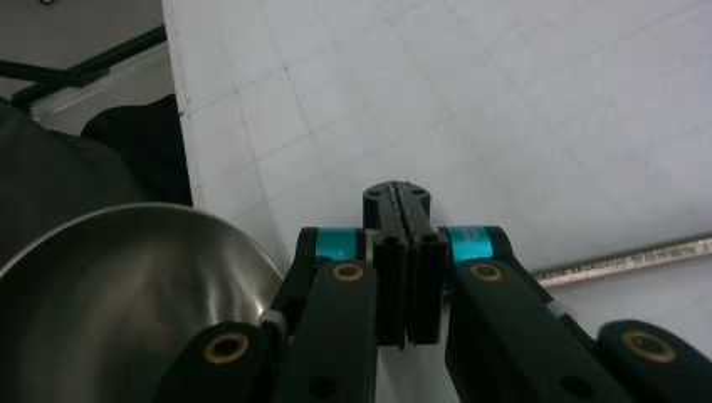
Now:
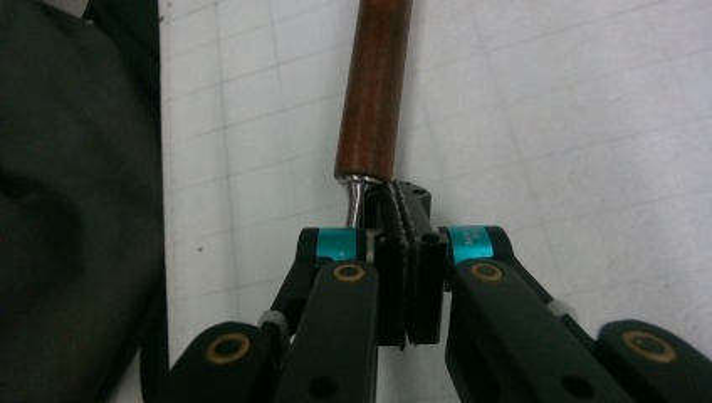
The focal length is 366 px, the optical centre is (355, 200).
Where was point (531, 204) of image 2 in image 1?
[616, 214]
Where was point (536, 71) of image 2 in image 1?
[571, 94]
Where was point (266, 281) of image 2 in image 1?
hidden
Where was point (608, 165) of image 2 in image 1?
[679, 163]
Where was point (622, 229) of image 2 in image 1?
out of view
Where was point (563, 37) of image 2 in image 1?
[584, 63]
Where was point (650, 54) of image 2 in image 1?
[672, 62]
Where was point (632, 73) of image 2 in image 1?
[662, 80]
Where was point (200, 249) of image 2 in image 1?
hidden
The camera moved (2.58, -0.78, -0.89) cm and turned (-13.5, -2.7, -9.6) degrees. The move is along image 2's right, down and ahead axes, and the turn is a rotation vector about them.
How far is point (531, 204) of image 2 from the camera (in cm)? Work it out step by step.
In image 1: (616, 214)
Lens distortion: small
Corrected for the turn = (616, 214) rotated by (13.5, 2.7, 9.6) degrees = (645, 173)
Parallax in x = 645 - 531 = 114 px
Pixels from centre = 645 - 355 = 290 px
Depth = (focal length * move right - pixels from centre * move ahead) / parallax = (366 * 2.58 - 290 * (-0.89)) / 114 = (944.28 - (-258.1)) / 114 = 1202.38 / 114 = 10.5 cm
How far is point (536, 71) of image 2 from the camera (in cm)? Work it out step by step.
In image 1: (571, 94)
Lens distortion: small
Corrected for the turn = (571, 94) rotated by (13.5, 2.7, 9.6) degrees = (641, 33)
Parallax in x = 641 - 536 = 105 px
Pixels from centre = 641 - 355 = 286 px
Depth = (focal length * move right - pixels from centre * move ahead) / parallax = (366 * 2.58 - 286 * (-0.89)) / 105 = (944.28 - (-254.54)) / 105 = 1198.82 / 105 = 11.4 cm
